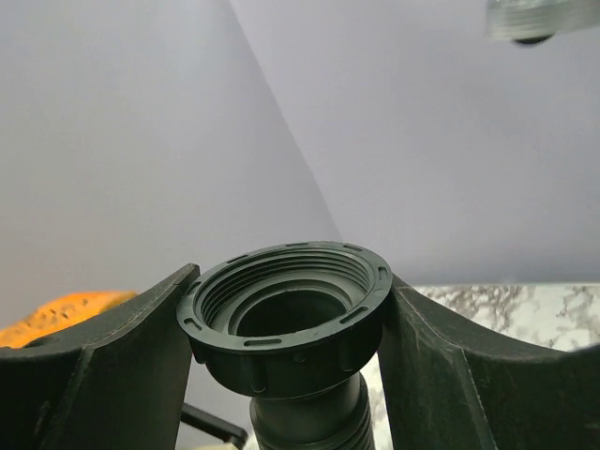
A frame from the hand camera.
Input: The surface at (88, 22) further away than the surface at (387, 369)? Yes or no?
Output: Yes
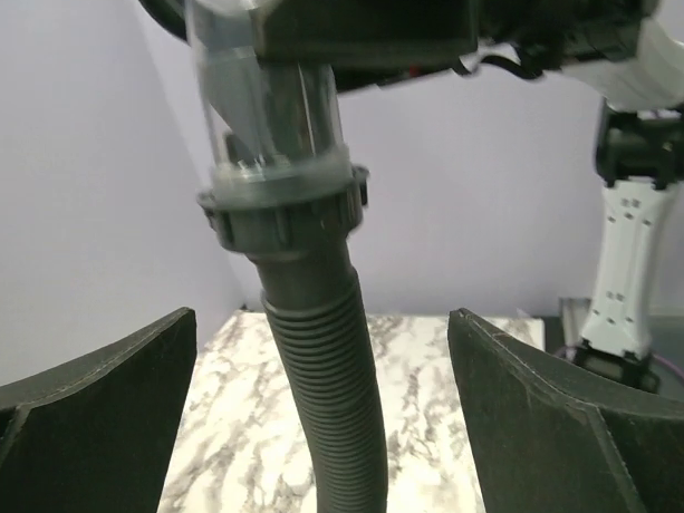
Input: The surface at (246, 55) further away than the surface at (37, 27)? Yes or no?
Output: No
